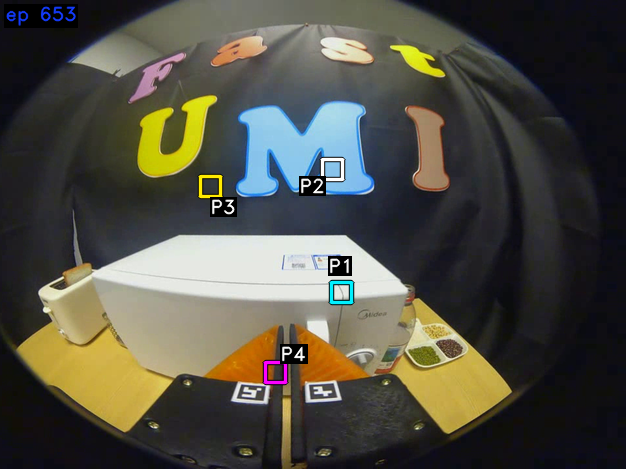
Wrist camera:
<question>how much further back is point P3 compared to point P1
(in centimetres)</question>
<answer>Point P3 sits 35.4 cm further back.</answer>
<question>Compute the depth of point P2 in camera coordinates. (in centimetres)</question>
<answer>That's 52.2 cm.</answer>
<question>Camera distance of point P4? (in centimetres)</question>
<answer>Looks like 8.0 cm.</answer>
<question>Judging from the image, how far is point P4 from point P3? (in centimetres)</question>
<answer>That's roughly 57.6 cm.</answer>
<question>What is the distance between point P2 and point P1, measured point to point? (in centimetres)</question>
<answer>Somewhere around 42.2 cm.</answer>
